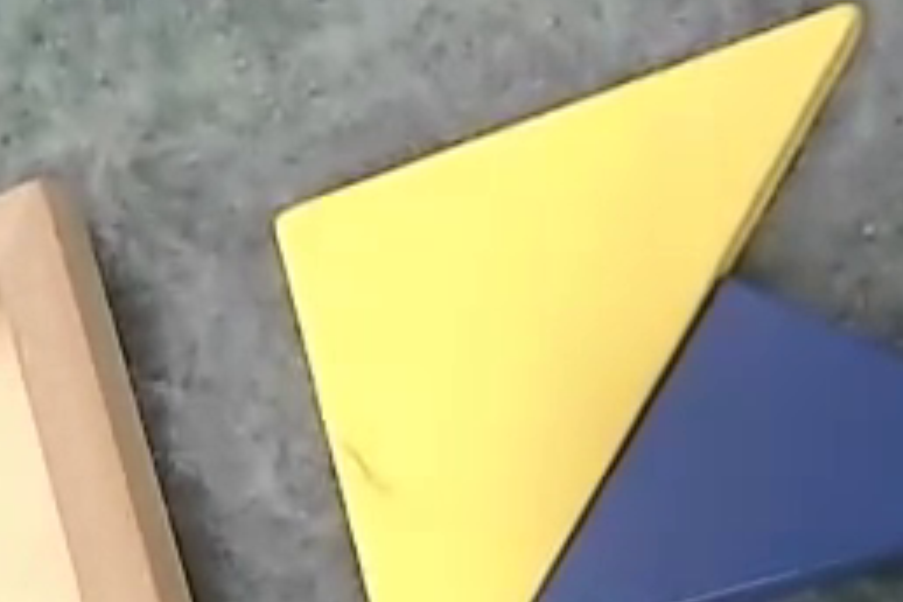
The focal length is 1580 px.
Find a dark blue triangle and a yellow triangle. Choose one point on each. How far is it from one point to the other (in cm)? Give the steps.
Dark blue triangle: at (792, 460), depth ≈ 16.6 cm
Yellow triangle: at (498, 292), depth ≈ 17.9 cm
Difference in the image plane ≈ 3.5 cm
Depth difference = 17.9 - 16.6 = 1.3 cm
Straight-line distance = √(difference in the image plane² + depth difference²) = √(3.5² + 1.3²) = 3.7 cm
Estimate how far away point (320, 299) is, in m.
0.186
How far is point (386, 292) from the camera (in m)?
0.183
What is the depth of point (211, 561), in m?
0.195
